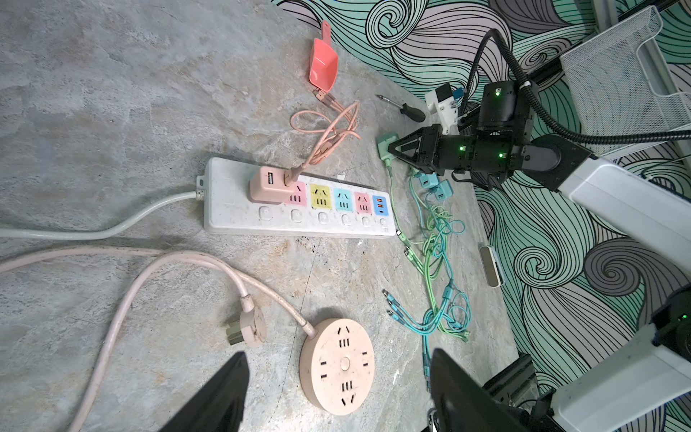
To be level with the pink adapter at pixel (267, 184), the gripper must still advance 7.2 in.
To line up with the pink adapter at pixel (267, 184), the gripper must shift left.
